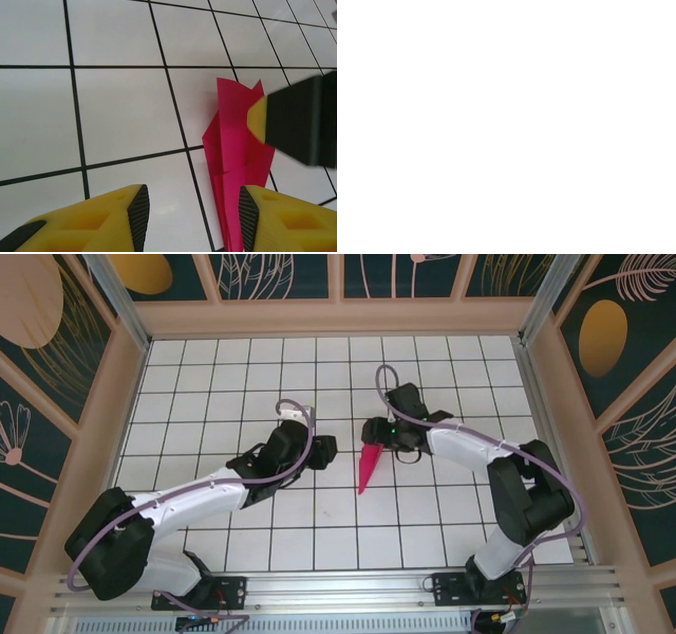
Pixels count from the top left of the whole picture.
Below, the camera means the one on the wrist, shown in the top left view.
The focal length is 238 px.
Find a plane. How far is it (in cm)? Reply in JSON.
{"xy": [237, 151], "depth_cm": 24.9}
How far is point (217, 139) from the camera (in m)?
0.262
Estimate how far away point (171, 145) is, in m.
0.243
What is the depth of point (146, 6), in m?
0.304
